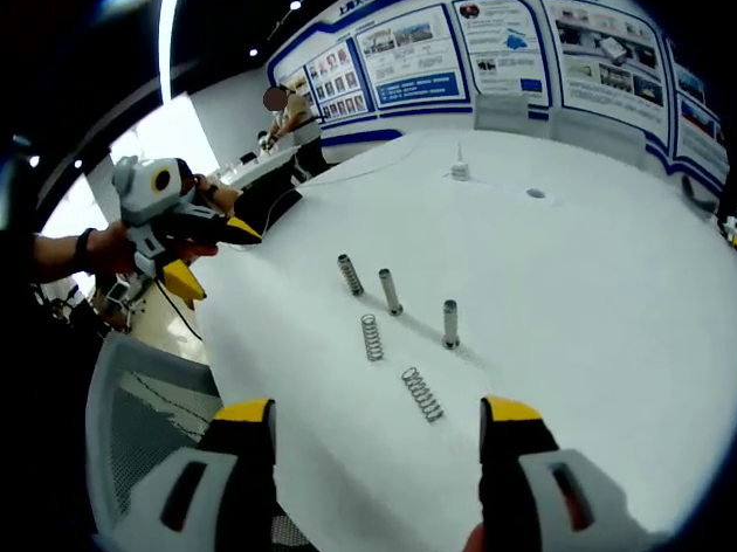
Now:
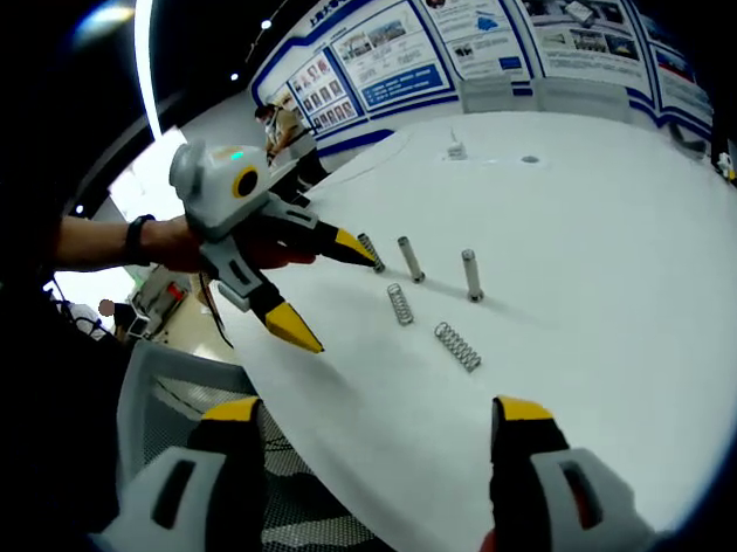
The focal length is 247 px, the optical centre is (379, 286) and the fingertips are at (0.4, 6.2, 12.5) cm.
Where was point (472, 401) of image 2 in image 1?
[429, 450]
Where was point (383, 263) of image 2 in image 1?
[362, 286]
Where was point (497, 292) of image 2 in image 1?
[473, 341]
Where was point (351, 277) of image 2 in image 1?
[328, 295]
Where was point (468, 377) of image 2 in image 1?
[428, 426]
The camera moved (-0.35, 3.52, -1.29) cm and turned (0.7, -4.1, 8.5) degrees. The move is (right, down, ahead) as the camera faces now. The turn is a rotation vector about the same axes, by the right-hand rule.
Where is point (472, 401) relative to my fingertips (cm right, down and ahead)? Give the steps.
Match in image 1: (429, 450)
Lens distortion: too large to triangulate
Depth ≈ 16.8 cm
Right of the camera ≈ 7.3 cm
Down from the camera ≈ 9.0 cm
Offset = (right, down, depth) - fingertips = (7.3, 9.0, 16.8) - (0.4, 6.2, 12.5) = (6.9, 2.8, 4.3) cm
If I closed now, would that point be between the fingertips? no
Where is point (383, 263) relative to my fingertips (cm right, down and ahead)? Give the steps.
Match in image 1: (362, 286)
Lens distortion: small
With the camera's turn undone = (362, 286) rotated by (-0.7, 4.1, -8.5) degrees = (380, 290)
Shift in y = 290 - 263 = 27 px
Pixels from centre = 290 - 286 = 4 px
Depth = (focal length · move down - pixels from centre · move ahead) / shift = (247 · 3.52 - 4 · (-1.29)) / 27 = (869.44 - (-5.16)) / 27 = 874.6 / 27 = 32.4 cm
Right of the camera = (x - centre x) · depth / focal length = (383 - 379) · 32.4 / 247 = 0.5 cm
Down from the camera = (y - centre y) · depth / focal length = (263 - 286) · 32.4 / 247 = -3.0 cm
Offset = (right, down, depth) - fingertips = (0.5, -3.0, 32.4) - (0.4, 6.2, 12.5) = (0.1, -9.2, 19.9) cm
If I closed now, would that point be between the fingertips? no
